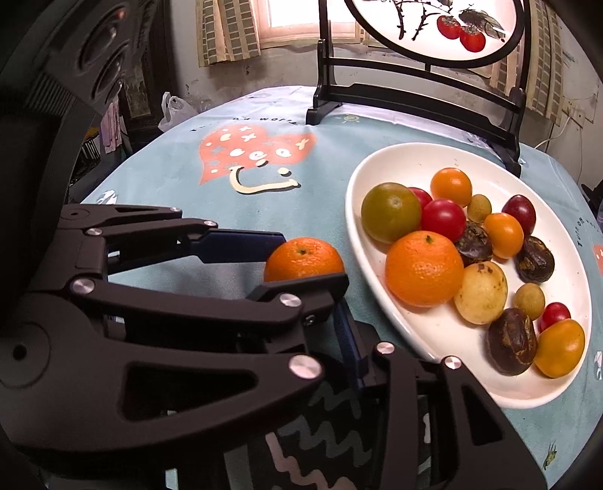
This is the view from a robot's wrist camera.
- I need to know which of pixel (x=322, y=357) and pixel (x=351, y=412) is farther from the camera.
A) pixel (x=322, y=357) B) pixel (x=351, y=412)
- A) pixel (x=322, y=357)
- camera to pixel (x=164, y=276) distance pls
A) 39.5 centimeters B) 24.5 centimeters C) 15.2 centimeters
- C) 15.2 centimeters
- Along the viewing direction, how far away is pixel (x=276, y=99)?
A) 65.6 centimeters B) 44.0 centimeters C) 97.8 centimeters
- B) 44.0 centimeters
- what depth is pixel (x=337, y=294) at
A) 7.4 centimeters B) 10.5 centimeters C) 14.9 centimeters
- B) 10.5 centimeters
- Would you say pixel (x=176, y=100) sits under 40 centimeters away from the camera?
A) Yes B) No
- B) No
